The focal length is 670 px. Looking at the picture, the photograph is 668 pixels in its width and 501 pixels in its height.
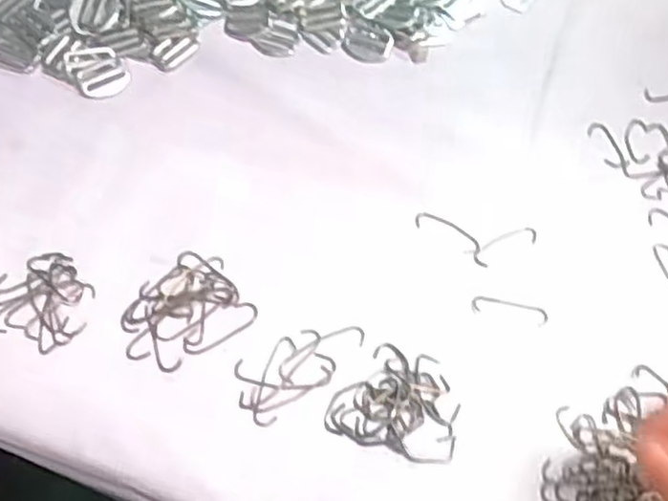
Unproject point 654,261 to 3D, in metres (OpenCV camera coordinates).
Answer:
(0.186, 0.006, 0.379)

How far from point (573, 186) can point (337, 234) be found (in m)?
0.15

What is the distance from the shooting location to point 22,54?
1.495 ft

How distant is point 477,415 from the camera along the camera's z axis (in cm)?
34.5

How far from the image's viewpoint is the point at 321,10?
0.47m

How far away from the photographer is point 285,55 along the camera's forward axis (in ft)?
1.51

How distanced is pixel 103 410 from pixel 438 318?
183mm

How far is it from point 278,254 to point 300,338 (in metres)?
0.05

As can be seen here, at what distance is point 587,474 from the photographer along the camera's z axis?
32.9cm

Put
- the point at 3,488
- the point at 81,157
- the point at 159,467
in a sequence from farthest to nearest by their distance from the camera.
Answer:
1. the point at 3,488
2. the point at 81,157
3. the point at 159,467

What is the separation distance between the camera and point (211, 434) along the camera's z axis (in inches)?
13.76

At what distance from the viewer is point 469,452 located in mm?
337

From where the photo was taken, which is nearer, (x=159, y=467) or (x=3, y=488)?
(x=159, y=467)

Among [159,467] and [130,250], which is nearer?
[159,467]

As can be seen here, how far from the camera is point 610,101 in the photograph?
428 mm

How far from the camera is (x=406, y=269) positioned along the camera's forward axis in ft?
1.26

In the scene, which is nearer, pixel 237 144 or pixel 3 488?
pixel 237 144

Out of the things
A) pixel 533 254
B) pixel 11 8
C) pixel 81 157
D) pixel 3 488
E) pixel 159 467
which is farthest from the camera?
pixel 3 488

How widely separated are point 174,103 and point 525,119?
0.752 feet

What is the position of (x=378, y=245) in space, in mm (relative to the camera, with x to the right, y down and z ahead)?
(26, -3, 392)

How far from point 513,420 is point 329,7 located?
0.993ft

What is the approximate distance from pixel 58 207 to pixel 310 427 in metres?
0.20

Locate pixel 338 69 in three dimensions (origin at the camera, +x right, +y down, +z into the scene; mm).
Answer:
(3, -123, 454)
